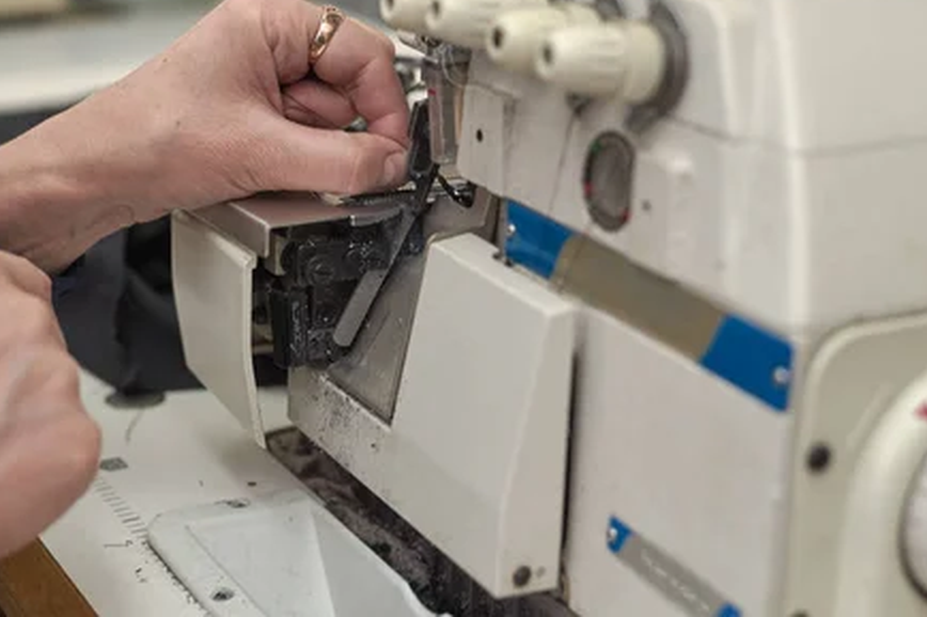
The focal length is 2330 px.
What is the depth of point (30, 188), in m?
0.737
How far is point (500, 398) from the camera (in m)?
0.611
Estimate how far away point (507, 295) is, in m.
0.613
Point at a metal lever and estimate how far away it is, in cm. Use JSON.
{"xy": [400, 233], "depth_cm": 68.6}
